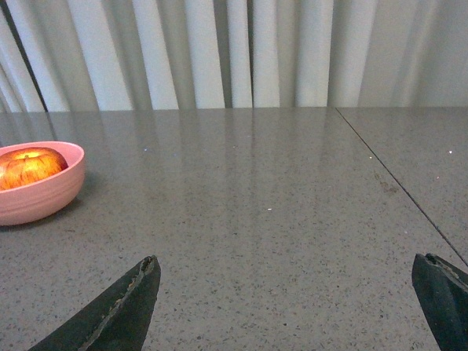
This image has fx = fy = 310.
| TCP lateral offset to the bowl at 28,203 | Left: 8.5 inches |
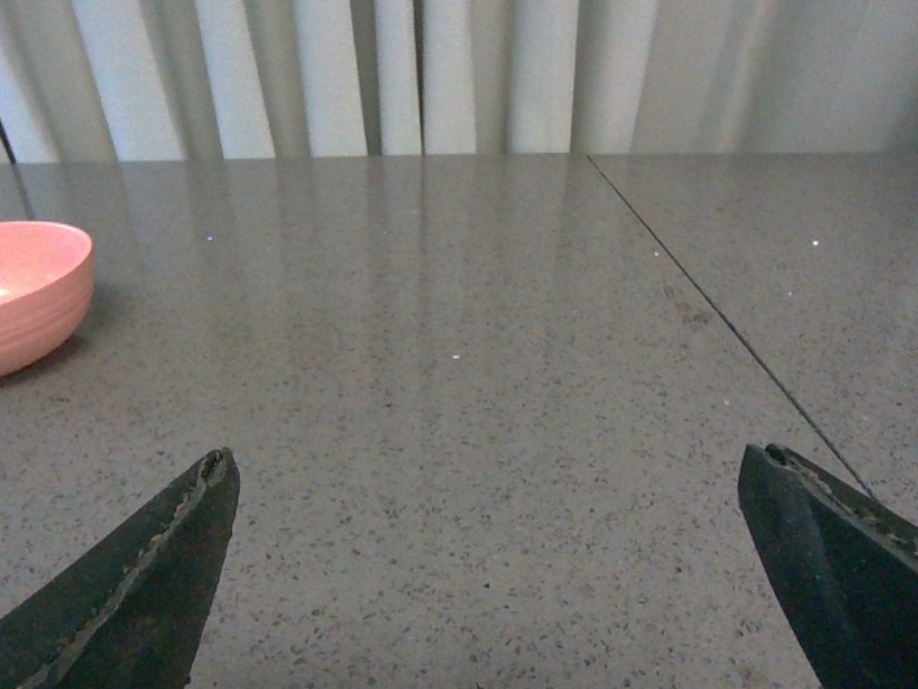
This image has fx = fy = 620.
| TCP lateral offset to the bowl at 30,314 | Left: 7.8 inches |
